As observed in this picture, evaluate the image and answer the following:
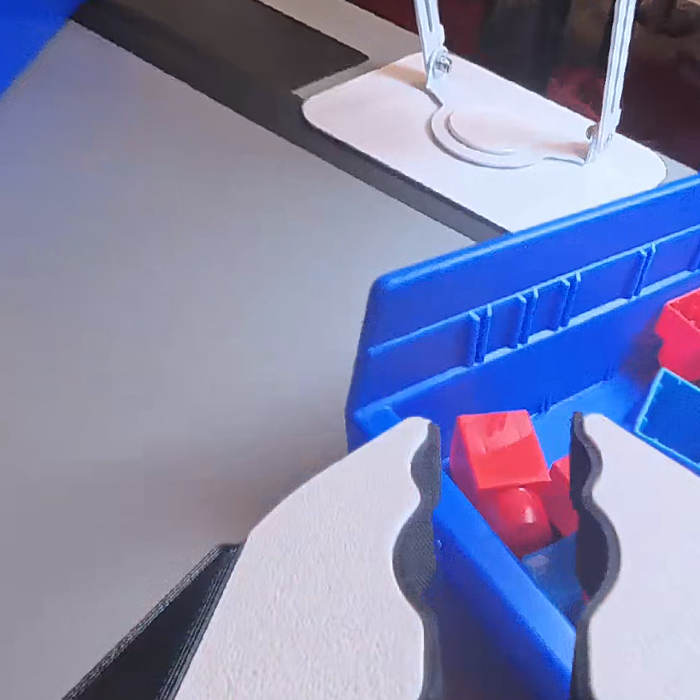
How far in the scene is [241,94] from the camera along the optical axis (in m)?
0.539

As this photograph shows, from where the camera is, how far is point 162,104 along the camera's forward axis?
52.4cm

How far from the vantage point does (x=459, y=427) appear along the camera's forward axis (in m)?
0.278

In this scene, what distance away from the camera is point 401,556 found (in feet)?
0.299

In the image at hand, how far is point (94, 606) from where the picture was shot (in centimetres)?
26.3

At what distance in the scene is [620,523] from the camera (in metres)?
0.089

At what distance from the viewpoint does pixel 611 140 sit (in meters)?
0.514

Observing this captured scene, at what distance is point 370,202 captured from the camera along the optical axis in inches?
17.83

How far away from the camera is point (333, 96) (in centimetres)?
53.9
